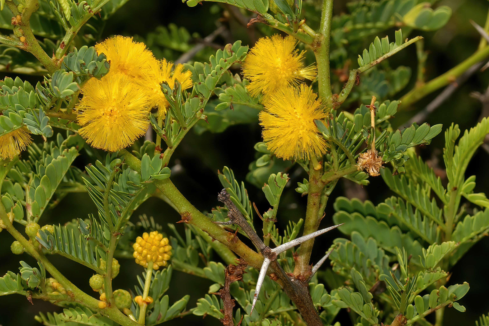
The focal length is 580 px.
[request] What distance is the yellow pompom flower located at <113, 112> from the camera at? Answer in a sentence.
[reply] Relative to the camera, the yellow pompom flower located at <113, 112> sits at a depth of 9.1 cm.
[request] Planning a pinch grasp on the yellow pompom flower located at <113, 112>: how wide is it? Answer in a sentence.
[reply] The true width of the yellow pompom flower located at <113, 112> is 1.2 cm.
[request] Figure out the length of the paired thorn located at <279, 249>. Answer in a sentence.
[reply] Judging from the image, the paired thorn located at <279, 249> is about 2.0 cm long.
